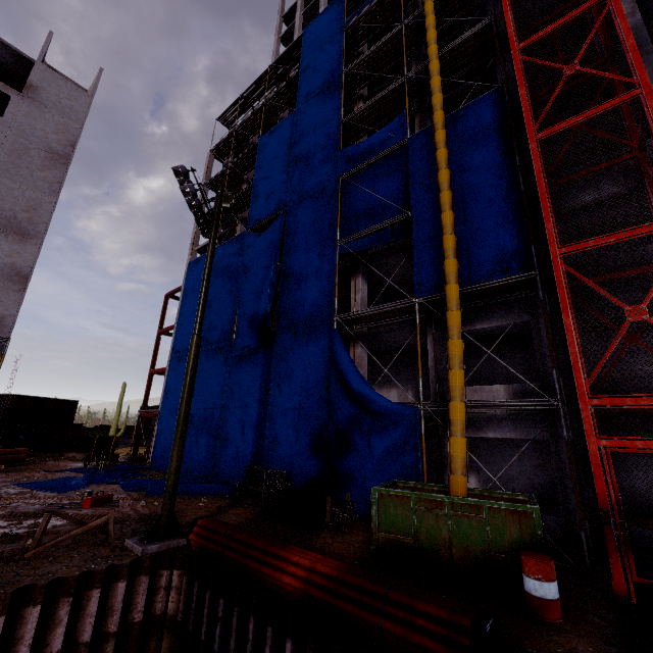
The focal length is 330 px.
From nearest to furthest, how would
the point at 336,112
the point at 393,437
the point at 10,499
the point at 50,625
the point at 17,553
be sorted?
the point at 50,625 → the point at 17,553 → the point at 393,437 → the point at 10,499 → the point at 336,112

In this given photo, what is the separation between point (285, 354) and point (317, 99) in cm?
1662

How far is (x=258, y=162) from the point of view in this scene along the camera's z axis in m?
23.9

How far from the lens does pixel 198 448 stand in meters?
19.4

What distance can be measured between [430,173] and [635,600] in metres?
13.8

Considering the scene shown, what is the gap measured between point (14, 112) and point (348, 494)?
124 feet

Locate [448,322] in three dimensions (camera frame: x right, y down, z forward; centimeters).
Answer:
(400, -12, 1071)

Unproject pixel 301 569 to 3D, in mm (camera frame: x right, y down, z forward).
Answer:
(-459, 4469, 5996)

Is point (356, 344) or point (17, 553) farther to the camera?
point (356, 344)

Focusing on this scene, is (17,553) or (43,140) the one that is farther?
(43,140)

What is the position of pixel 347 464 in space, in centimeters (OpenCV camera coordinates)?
(80, 528, 1247)

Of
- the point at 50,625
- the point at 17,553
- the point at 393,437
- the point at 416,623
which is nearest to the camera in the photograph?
the point at 416,623

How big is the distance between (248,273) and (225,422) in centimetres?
894

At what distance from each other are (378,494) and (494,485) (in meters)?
8.95

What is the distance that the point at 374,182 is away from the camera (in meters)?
16.3

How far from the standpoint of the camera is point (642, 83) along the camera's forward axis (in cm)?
863

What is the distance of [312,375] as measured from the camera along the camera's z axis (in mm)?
15000

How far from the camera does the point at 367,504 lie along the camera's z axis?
11609 mm

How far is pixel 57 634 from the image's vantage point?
20.8 feet

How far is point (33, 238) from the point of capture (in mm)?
25938

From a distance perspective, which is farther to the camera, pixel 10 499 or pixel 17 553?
pixel 10 499

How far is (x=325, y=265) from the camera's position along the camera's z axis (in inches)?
643

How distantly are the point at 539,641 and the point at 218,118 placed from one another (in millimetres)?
39847
